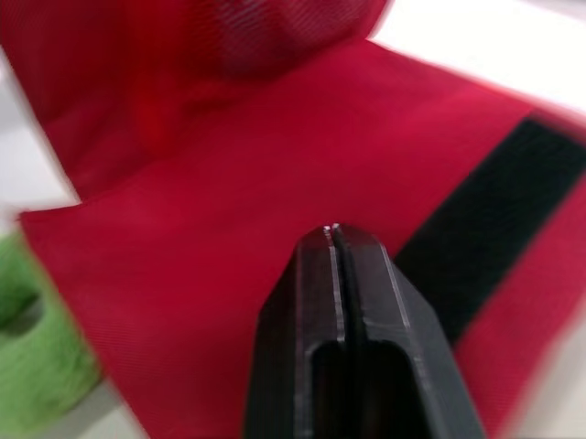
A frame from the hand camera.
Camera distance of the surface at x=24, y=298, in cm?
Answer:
12.4 cm
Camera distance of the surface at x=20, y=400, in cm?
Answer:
10.3 cm
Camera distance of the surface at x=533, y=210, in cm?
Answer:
10.6 cm
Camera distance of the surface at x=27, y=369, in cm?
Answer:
10.6 cm
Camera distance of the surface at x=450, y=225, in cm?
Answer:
10.3 cm
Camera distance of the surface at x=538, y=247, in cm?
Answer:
10.1 cm
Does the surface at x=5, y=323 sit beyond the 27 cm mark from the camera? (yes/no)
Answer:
No
